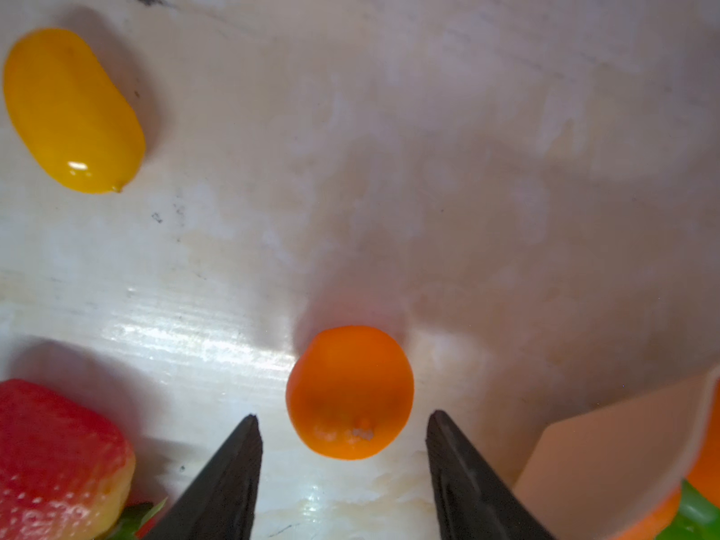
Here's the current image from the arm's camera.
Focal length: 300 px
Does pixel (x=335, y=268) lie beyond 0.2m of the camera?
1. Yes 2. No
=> 2. No
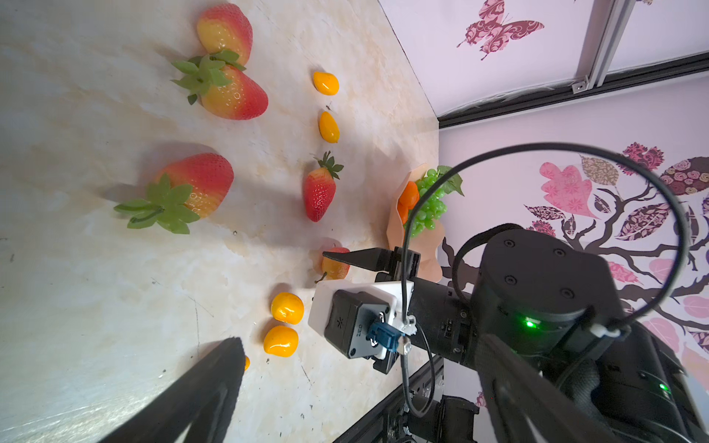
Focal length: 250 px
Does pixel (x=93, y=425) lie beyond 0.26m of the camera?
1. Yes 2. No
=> 2. No
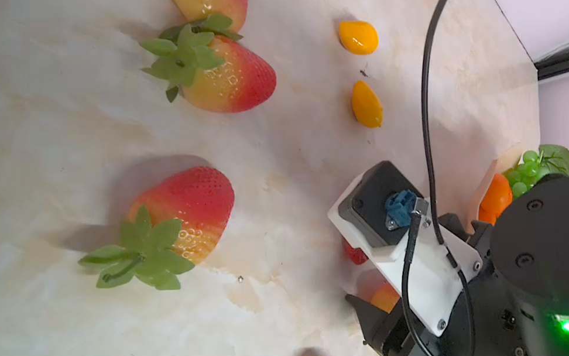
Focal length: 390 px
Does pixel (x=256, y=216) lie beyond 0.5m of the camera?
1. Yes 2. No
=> 2. No
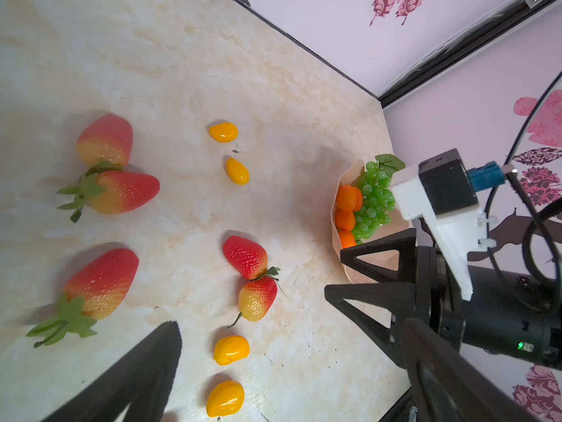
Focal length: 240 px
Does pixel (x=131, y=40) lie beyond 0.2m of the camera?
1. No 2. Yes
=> 2. Yes
